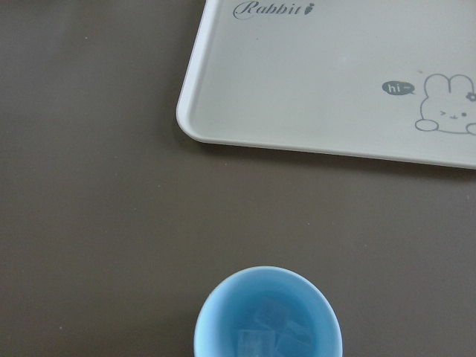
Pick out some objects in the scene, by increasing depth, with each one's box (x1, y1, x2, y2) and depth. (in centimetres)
light blue cup: [194, 266, 343, 357], 23.1 cm
clear ice cube: [283, 320, 312, 344], 24.1 cm
clear ice cube: [254, 298, 290, 332], 24.7 cm
white rabbit tray: [177, 0, 476, 169], 32.6 cm

